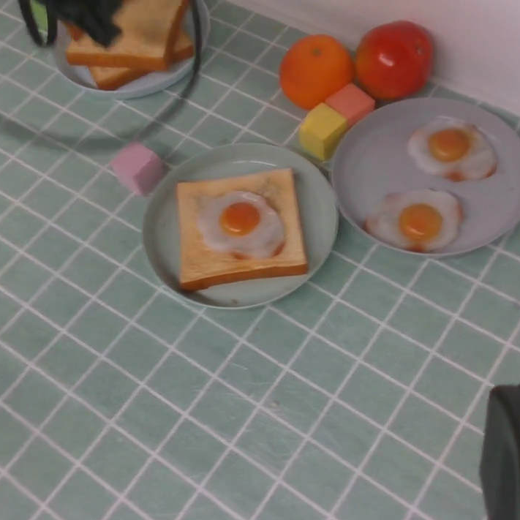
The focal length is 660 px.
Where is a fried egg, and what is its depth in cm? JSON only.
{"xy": [415, 220], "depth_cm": 62.2}
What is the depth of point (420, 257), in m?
0.613
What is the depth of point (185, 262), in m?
0.615
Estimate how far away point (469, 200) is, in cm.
63.4
